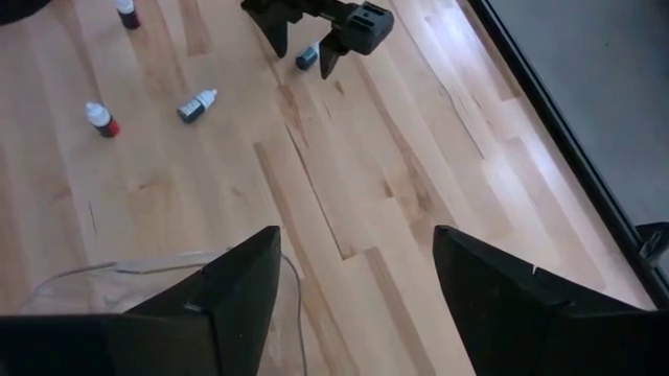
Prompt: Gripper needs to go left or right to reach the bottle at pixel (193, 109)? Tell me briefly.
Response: Left.

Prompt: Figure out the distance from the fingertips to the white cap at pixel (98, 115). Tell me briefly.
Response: Something like 320 mm.

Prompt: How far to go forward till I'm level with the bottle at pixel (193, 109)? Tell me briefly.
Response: The bottle at pixel (193, 109): 268 mm.

